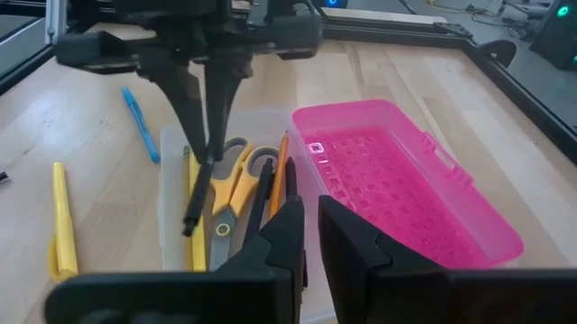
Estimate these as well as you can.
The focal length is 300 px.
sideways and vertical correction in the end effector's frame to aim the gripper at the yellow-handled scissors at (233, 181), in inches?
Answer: left: 2.5 inches; down: 2.4 inches
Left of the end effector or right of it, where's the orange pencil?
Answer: left
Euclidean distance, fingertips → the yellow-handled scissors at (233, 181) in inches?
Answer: approximately 7.1 inches
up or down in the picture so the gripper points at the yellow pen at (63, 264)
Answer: down
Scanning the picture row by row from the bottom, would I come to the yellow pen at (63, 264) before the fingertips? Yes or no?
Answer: yes
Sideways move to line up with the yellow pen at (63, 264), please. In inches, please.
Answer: left: 6.8 inches
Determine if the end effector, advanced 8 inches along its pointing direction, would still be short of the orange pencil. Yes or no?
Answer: no
